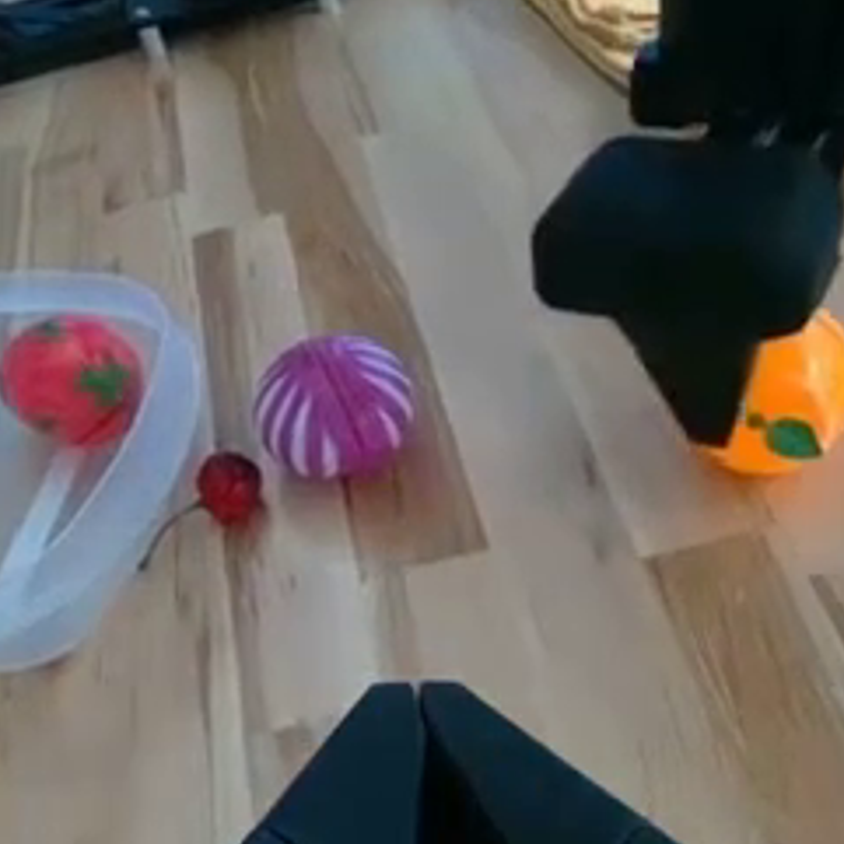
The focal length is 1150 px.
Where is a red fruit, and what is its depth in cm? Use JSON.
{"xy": [68, 372], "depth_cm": 42.3}
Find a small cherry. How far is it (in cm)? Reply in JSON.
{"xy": [225, 488], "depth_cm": 40.1}
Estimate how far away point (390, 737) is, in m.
0.092
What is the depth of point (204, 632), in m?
0.375
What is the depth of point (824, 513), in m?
0.358
